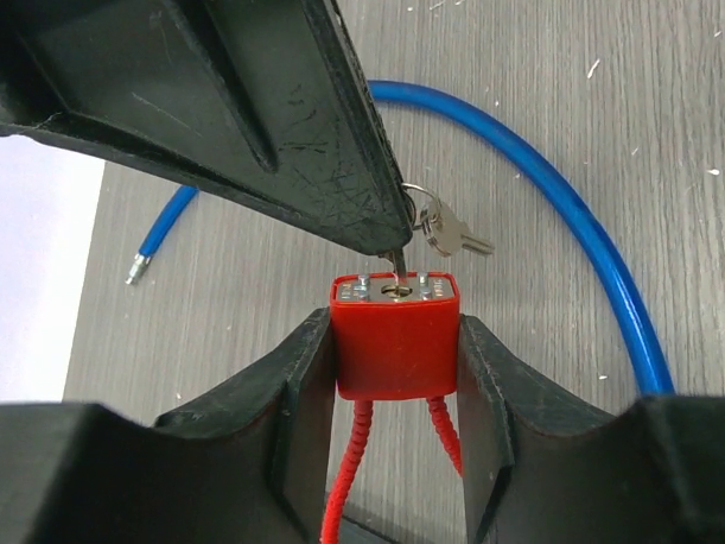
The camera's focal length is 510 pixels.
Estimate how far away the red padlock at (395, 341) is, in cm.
13.6
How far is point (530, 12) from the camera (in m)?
0.272
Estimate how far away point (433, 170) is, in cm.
29.1
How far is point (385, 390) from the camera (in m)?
0.136
